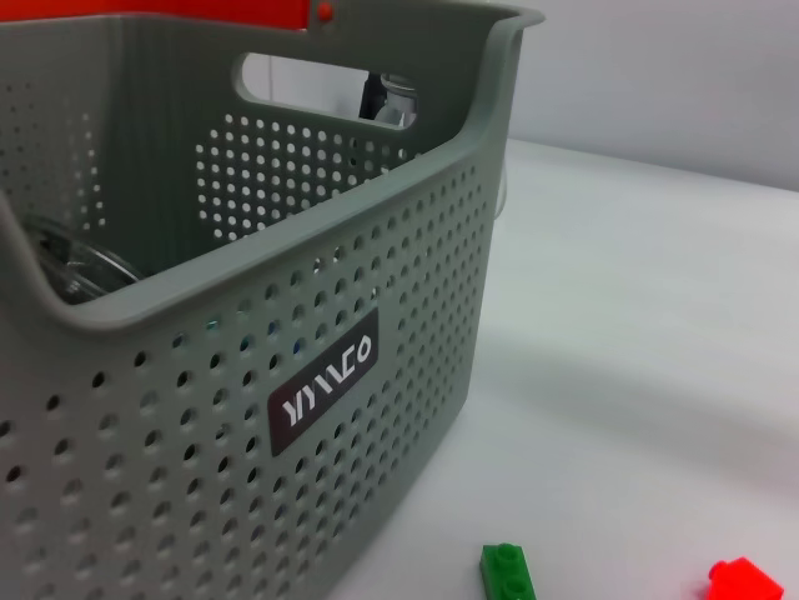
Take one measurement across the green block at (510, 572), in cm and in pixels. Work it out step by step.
Physical size ≈ 1.7 cm
Edge pixels: (484, 578), (526, 569)
Size in the image = √((526 − 484)² + (578 − 569)²) = 43 px
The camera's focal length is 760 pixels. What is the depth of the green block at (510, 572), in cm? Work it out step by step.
Distance from the camera = focal length × physical size ÷ size in the image = 760 × 1.7 ÷ 43 = 30.0 cm
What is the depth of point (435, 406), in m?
0.333
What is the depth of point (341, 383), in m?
0.234
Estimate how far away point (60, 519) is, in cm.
15.0
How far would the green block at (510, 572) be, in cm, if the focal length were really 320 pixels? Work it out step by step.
Distance from the camera = focal length × physical size ÷ size in the image = 320 × 1.7 ÷ 43 = 12.7 cm
